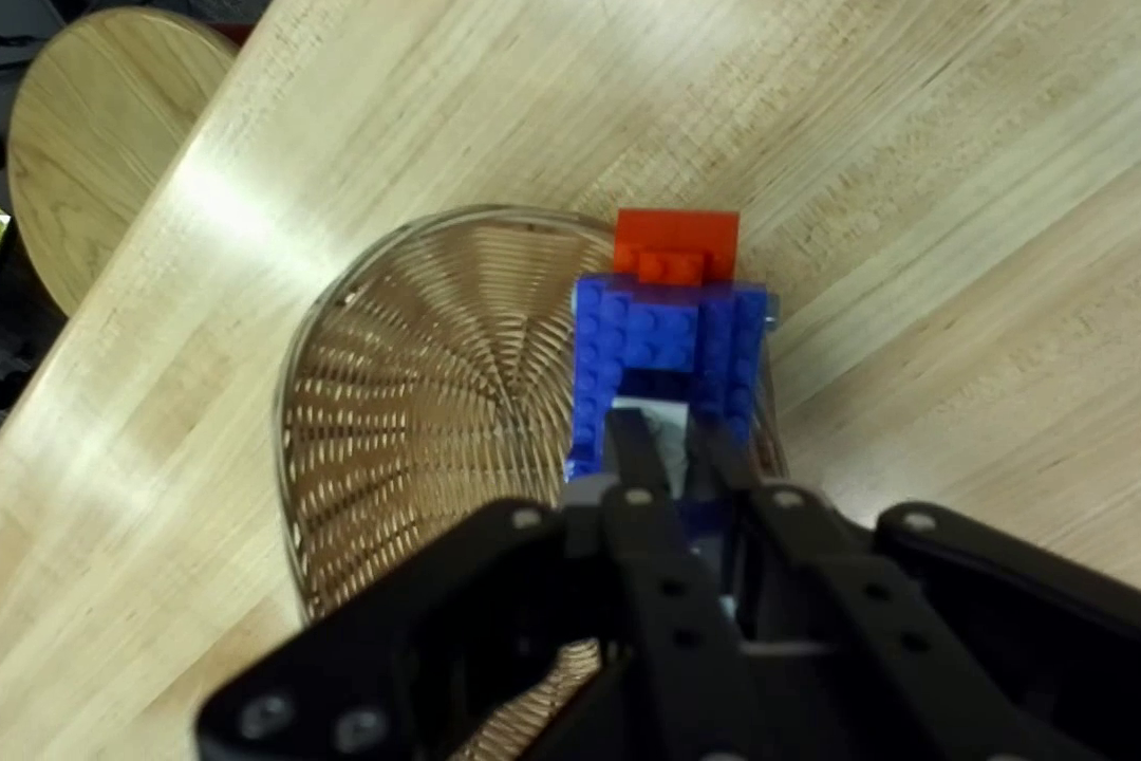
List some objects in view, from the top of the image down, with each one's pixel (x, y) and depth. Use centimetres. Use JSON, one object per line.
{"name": "round wooden stool", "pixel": [110, 103], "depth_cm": 68.8}
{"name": "wicker basket", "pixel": [430, 385], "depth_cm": 26.6}

